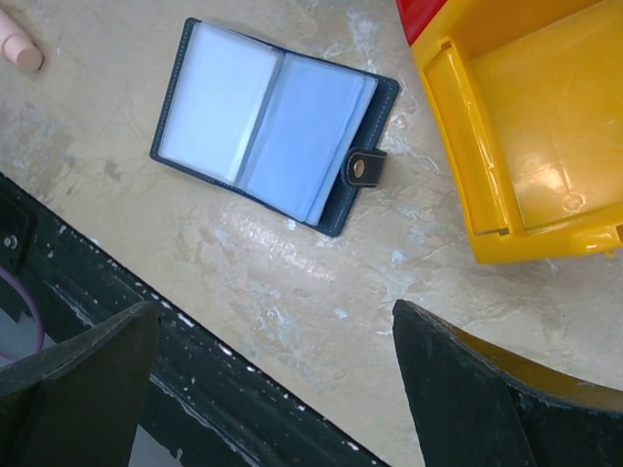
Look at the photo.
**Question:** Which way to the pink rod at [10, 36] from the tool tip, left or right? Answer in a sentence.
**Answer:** For alignment with the pink rod at [10, 36], the direction of travel is left.

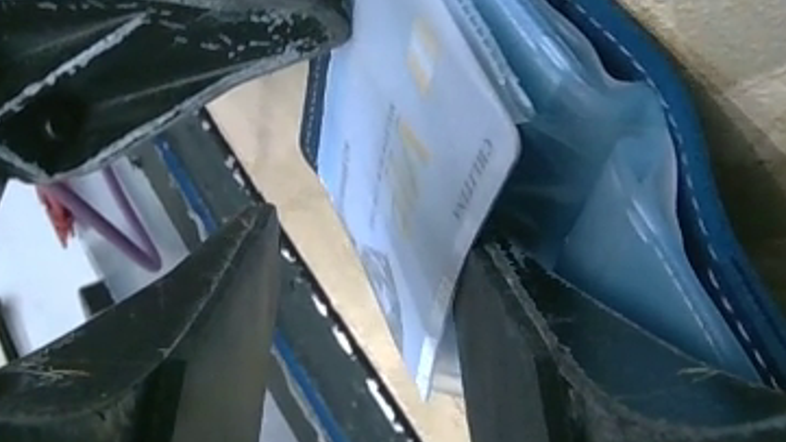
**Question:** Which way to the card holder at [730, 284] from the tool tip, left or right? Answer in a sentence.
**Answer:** For alignment with the card holder at [730, 284], the direction of travel is right.

